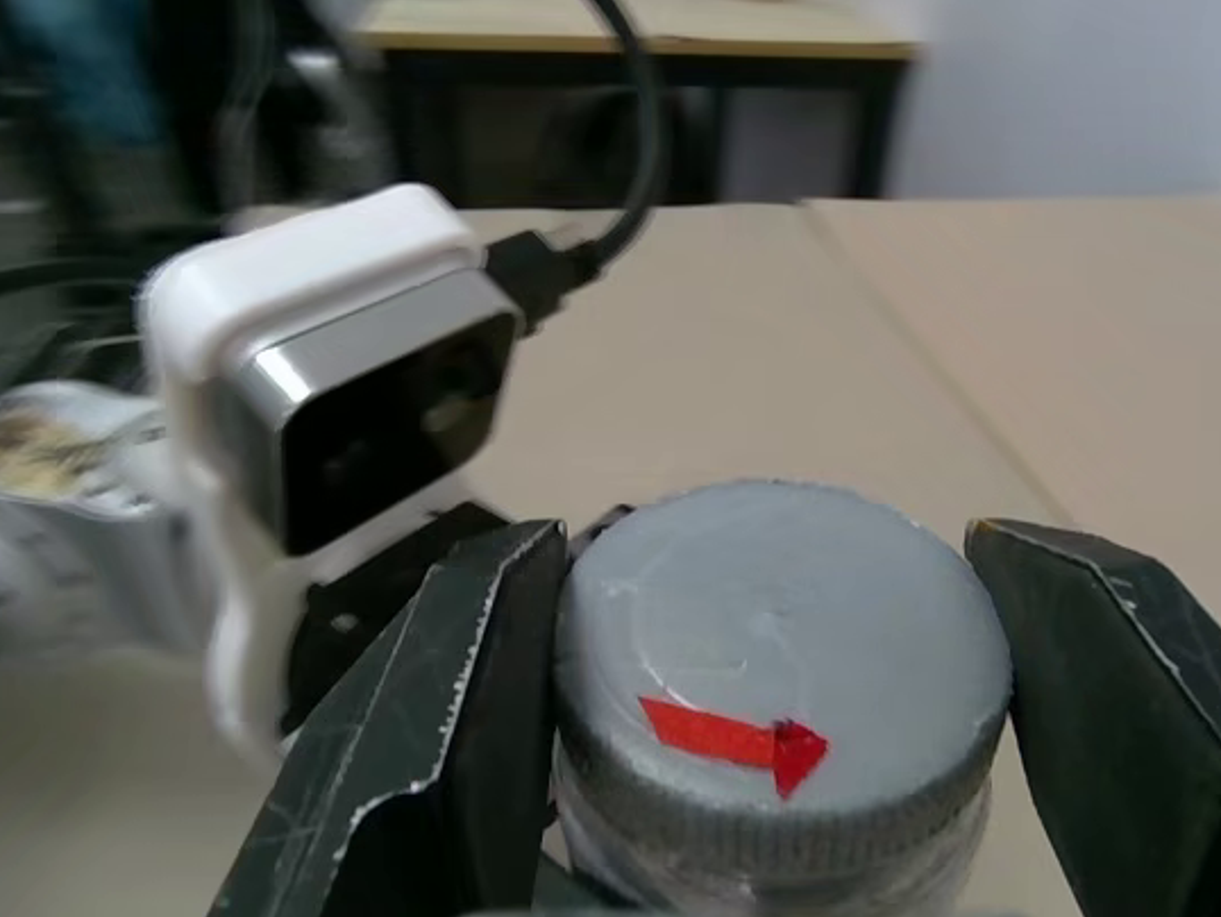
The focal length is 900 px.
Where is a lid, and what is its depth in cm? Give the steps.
Pixel: (775, 661)
Endpoints: (557, 677), (1011, 677)
Span in pixels = 1011 - 557 = 454 px
Physical span ≈ 4.3 cm
Depth = focal length × physical span / span in pixels = 900 × 4.3 / 454 = 8.5 cm
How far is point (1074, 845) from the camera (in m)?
0.08
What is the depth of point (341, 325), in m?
0.12
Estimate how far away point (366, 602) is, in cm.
16.5
